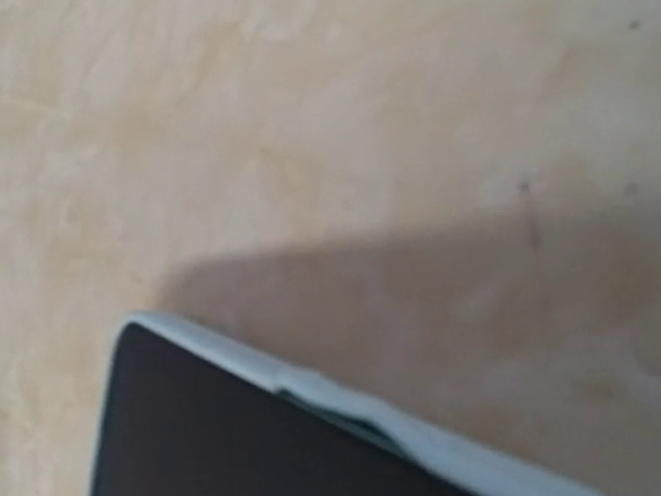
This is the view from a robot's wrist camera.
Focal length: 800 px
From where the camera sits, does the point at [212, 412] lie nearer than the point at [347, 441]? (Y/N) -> N
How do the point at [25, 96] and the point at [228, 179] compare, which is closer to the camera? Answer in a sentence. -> The point at [228, 179] is closer to the camera.
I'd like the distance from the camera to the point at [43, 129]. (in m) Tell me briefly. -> About 0.258 metres from the camera.
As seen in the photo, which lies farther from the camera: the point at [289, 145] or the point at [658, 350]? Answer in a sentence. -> The point at [289, 145] is more distant.
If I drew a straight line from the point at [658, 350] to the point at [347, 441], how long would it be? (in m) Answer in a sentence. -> I'd say 0.051 metres.
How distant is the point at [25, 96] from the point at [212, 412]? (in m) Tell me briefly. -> 0.168 metres
